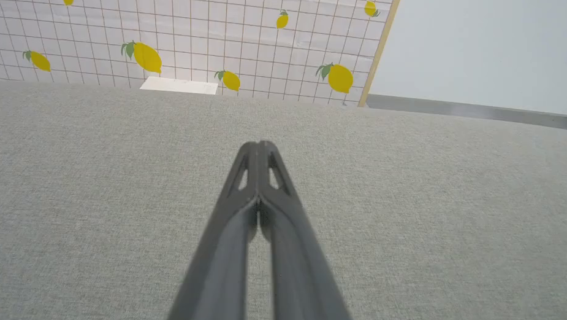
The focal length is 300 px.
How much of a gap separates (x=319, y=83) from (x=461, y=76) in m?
0.553

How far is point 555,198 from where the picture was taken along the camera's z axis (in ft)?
1.103

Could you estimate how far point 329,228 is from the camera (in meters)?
0.244

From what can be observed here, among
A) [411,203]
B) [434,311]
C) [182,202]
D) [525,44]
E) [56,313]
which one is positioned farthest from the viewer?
[525,44]

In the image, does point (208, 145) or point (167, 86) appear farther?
point (167, 86)

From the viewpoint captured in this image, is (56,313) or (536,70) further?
(536,70)

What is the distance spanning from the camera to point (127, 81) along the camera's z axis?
2.691 ft

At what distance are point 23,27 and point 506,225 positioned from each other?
3.497ft

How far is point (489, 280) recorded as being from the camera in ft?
0.788

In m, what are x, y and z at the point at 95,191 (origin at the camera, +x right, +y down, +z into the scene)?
(-0.150, 0.026, 0.228)

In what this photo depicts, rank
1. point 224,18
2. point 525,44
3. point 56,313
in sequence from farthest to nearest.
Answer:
point 525,44 > point 224,18 > point 56,313

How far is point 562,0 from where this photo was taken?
0.948m

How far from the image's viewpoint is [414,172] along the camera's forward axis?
1.045 feet

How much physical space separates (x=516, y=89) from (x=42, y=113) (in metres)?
1.391

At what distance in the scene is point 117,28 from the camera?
2.386 ft

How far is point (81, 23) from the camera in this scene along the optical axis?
0.708m

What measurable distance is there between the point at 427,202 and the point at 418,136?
122mm

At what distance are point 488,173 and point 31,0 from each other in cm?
100.8

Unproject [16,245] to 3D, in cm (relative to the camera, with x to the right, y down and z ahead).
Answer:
(-17.8, 5.9, 18.4)

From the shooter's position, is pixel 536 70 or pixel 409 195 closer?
pixel 409 195

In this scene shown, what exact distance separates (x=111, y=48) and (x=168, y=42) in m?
0.163

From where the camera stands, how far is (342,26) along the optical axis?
0.777m

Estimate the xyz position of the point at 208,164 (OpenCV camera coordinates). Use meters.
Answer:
(-0.070, 0.004, 0.275)
